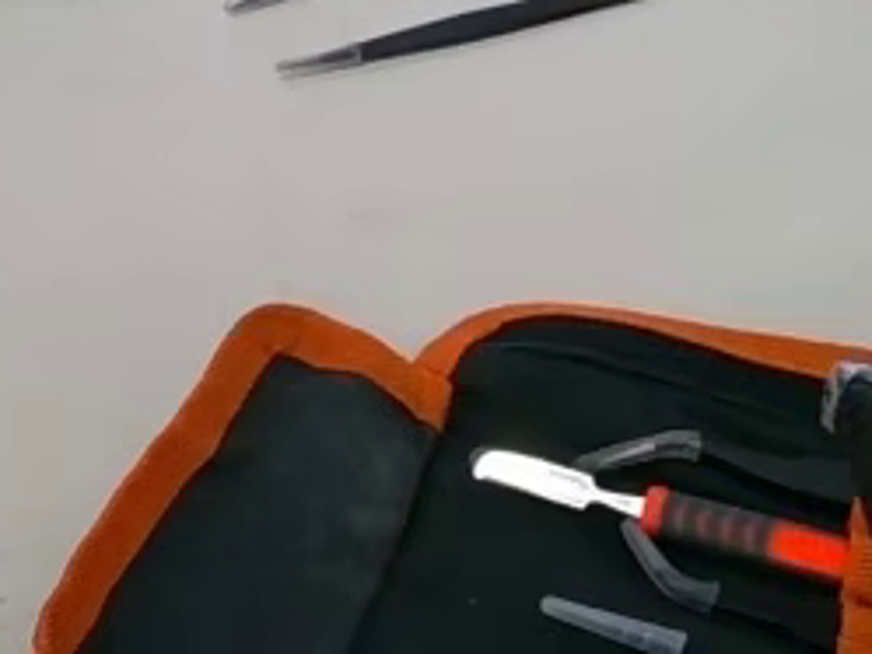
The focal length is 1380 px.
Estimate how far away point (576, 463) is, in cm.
27.1
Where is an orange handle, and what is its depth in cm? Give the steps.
Pixel: (674, 519)
Endpoints: (646, 508), (845, 561)
Size in the image = sqrt((845 - 646)^2 + (561 - 508)^2) = 206 px
Actual size ≈ 3.6 cm
Depth = focal length * actual size / size in the image = 1380 * 3.6 / 206 = 24.1 cm
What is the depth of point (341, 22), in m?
0.400
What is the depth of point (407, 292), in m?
0.313
